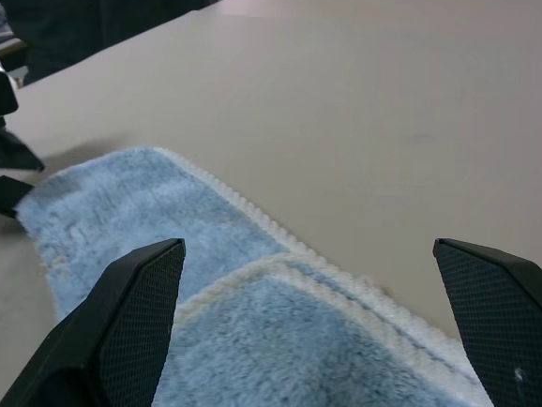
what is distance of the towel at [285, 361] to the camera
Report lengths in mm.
About 133mm
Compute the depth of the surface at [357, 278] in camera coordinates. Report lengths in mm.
About 162mm
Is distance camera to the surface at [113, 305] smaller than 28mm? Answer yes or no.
No
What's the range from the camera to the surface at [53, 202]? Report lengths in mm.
About 238mm
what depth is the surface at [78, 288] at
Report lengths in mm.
About 187mm
